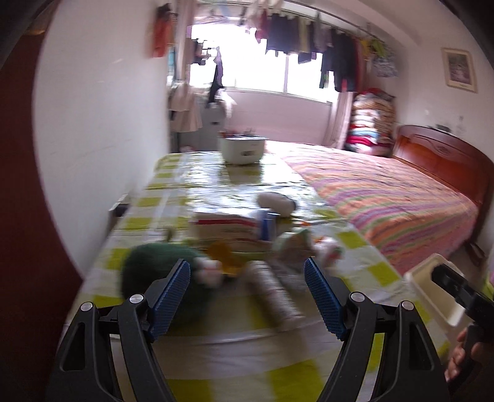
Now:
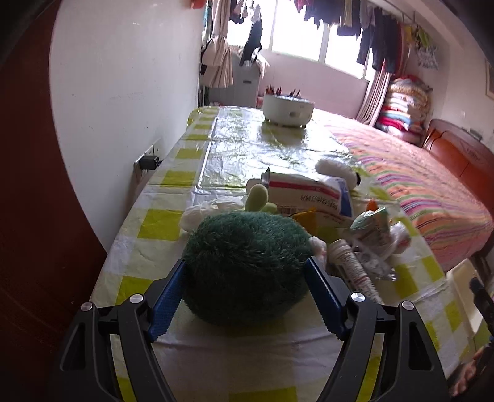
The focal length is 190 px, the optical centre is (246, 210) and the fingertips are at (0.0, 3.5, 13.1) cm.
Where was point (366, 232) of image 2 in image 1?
[284, 251]
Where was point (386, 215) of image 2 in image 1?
[308, 234]
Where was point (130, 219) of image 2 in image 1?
[101, 255]
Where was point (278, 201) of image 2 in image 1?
[205, 235]
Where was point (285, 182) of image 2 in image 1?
[208, 220]
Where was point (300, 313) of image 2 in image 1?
[217, 321]
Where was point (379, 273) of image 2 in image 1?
[296, 286]
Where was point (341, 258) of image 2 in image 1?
[253, 276]
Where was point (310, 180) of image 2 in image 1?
[229, 215]
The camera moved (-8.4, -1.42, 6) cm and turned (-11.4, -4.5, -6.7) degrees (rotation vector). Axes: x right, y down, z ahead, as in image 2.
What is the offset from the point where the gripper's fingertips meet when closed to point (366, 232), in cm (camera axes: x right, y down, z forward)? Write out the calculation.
Match in image 1: (284, 251)
Lens distortion: too large to triangulate
Estimated depth ≈ 21.5 cm
Right of the camera ≈ 15.9 cm
Down from the camera ≈ 2.9 cm
From the fingertips = (right, down, depth) - fingertips = (15.9, 2.9, 21.5) - (0.0, 3.5, 13.1) = (15.9, -0.6, 8.4) cm
If I closed now, would that point be between the fingertips? no
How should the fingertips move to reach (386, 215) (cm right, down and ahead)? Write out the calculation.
Match in image 1: (308, 234)
Lens distortion: too large to triangulate
Estimated depth ≈ 21.1 cm
Right of the camera ≈ 19.4 cm
Down from the camera ≈ 0.7 cm
From the fingertips = (right, down, depth) - fingertips = (19.4, 0.7, 21.1) - (0.0, 3.5, 13.1) = (19.4, -2.8, 8.0) cm
If I closed now, would that point be between the fingertips? no
